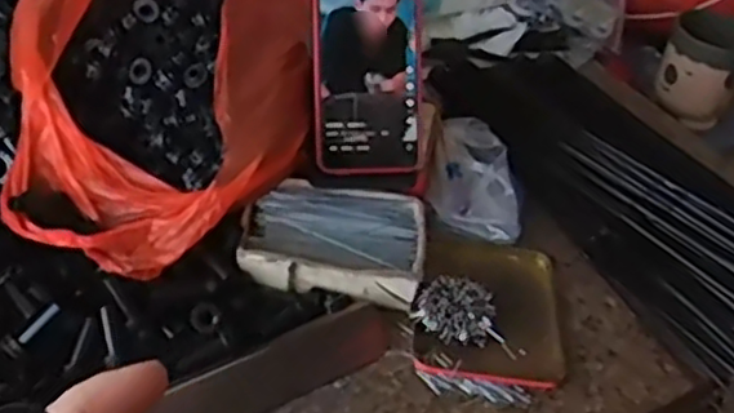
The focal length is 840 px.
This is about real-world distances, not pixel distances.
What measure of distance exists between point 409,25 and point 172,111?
0.595ft

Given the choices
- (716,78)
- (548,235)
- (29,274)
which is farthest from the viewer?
(716,78)

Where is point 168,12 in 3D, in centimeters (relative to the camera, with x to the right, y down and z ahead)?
(-14.7, -14.4, 60.7)

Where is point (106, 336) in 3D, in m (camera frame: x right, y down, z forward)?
(-0.161, 0.080, 0.520)

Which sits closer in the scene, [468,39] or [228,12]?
[228,12]

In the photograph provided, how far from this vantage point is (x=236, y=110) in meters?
0.557

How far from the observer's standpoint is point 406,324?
0.587 metres

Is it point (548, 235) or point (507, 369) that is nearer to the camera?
point (507, 369)

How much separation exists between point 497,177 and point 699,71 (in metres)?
0.332

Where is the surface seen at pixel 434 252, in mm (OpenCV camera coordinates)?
(50, 34, 630)

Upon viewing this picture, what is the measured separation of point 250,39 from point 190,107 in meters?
0.065

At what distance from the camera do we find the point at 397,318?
58.6 centimetres

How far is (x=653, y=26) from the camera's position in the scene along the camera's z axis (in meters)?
0.987

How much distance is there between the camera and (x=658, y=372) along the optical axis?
58.2 centimetres

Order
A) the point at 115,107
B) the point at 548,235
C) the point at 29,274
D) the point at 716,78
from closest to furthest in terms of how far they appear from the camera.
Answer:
1. the point at 29,274
2. the point at 115,107
3. the point at 548,235
4. the point at 716,78

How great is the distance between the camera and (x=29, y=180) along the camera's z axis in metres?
0.547

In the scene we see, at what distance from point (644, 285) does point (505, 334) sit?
0.117 m

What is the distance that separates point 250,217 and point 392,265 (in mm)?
107

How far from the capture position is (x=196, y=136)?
57.7 centimetres

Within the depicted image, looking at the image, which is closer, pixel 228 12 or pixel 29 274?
pixel 29 274

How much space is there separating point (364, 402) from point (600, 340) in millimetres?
181

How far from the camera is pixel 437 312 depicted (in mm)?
576

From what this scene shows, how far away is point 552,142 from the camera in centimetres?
68.4
